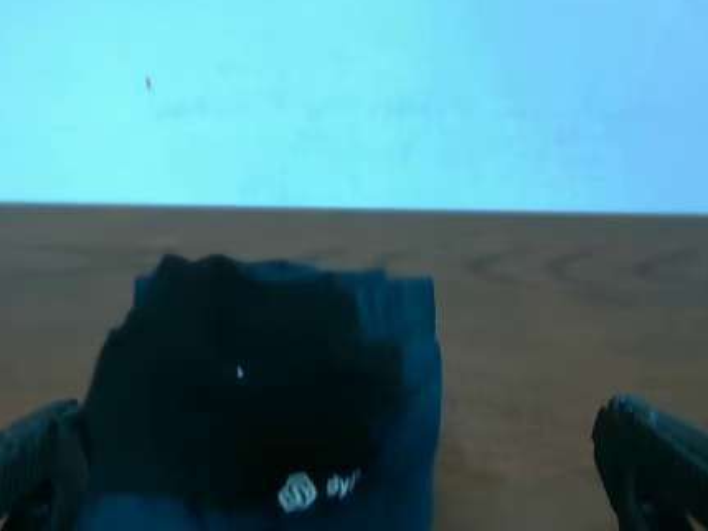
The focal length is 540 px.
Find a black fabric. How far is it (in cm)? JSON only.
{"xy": [203, 432], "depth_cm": 34.9}
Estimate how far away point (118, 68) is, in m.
0.568
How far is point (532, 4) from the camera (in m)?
0.528
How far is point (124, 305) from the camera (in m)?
0.560
